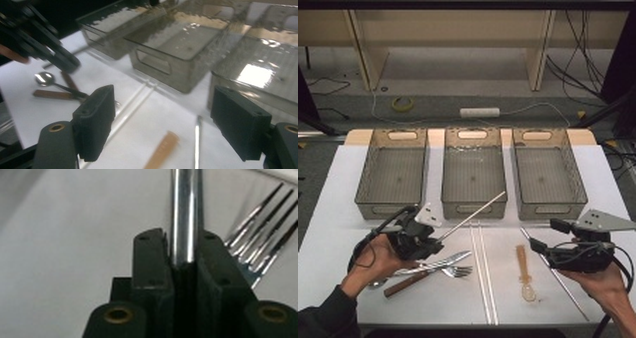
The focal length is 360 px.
Does point (x=252, y=215) sit beyond the 300 mm mark from the camera?
No.
Does point (x=9, y=286) sit beyond the 270 mm mark from the camera?
No.
Does point (x=275, y=173) sit beyond the 400 mm mark from the camera?
No.
Does point (x=195, y=328) sit beyond the 70 mm mark from the camera?
Yes.
Does point (x=293, y=189) sit beyond the 260 mm mark from the camera?
No.
Does point (x=236, y=333) sit beyond the 30 mm mark from the camera?
Yes.
I'd like to know the distance between point (x=10, y=299) and point (x=252, y=215). In mm, please.
Roughly 127 mm.
